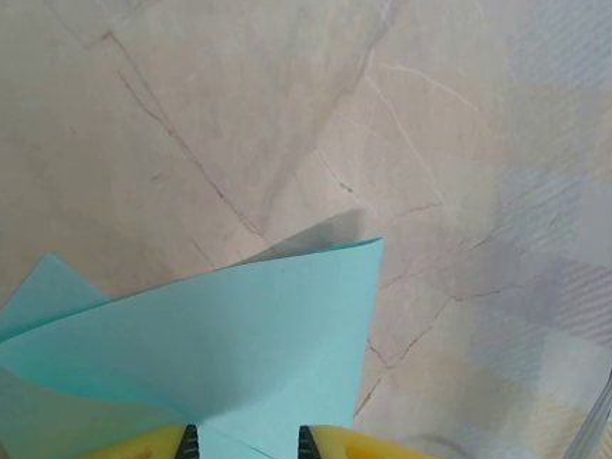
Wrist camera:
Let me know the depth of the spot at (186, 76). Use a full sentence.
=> The depth of the spot at (186, 76) is 7.5 cm.
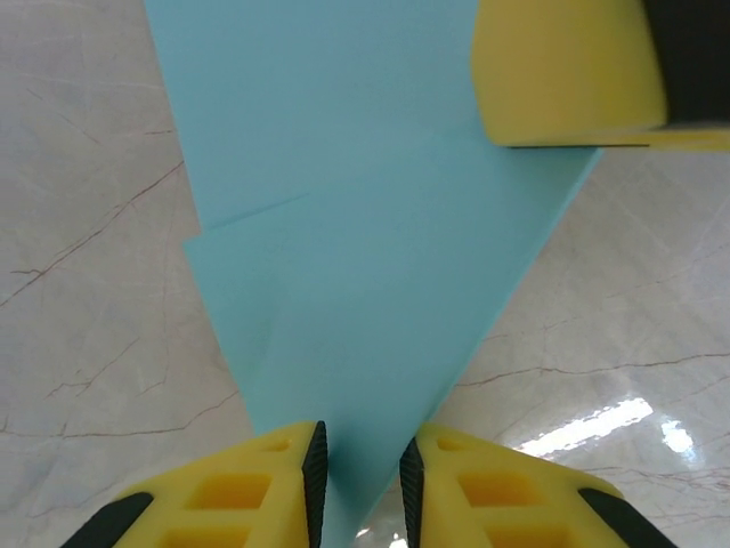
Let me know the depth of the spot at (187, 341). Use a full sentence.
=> The depth of the spot at (187, 341) is 10.6 cm.
